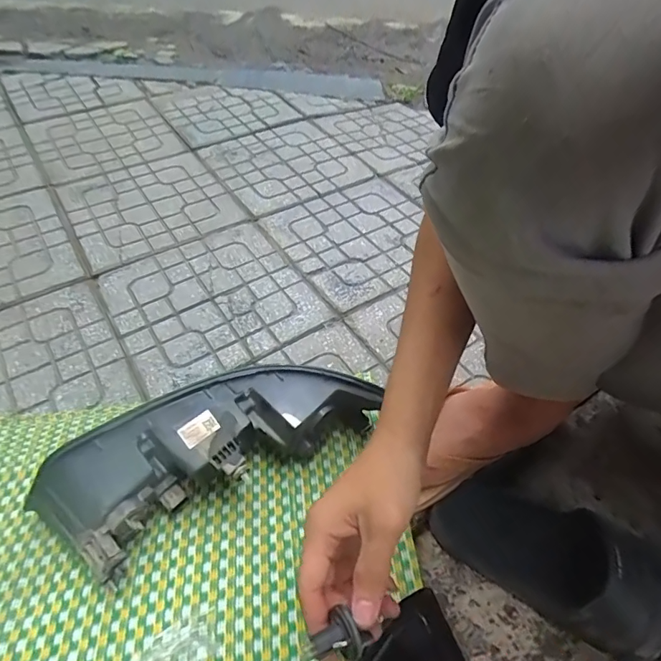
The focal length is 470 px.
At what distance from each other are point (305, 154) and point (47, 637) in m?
0.909

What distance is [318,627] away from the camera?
317 millimetres

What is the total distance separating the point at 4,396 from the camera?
628mm

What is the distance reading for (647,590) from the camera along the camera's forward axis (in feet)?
1.369

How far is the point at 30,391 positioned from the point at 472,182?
656 mm

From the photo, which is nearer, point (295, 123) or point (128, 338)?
point (128, 338)

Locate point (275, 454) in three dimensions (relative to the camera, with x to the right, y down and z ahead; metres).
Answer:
(-0.067, 0.150, 0.565)

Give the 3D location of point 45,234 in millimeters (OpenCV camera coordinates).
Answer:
(-510, -171, 833)

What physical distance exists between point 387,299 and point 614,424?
351 mm

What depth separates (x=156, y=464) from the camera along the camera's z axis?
19.39 inches

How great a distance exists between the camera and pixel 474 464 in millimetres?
514

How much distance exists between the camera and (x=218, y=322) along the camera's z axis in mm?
707

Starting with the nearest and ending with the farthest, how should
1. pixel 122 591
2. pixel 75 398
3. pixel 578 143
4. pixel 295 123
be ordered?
pixel 578 143 → pixel 122 591 → pixel 75 398 → pixel 295 123

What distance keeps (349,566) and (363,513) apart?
0.069 m

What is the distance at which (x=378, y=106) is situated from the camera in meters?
1.176

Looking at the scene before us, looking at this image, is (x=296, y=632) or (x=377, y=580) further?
(x=296, y=632)

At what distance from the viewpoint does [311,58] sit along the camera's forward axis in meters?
1.440

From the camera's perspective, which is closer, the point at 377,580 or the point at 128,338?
the point at 377,580

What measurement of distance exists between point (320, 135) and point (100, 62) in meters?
0.817

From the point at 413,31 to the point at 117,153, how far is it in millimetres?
1110

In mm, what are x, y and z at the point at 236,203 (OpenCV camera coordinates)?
(-181, -243, 896)

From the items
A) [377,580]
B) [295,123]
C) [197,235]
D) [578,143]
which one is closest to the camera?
[578,143]

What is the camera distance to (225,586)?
0.465 m
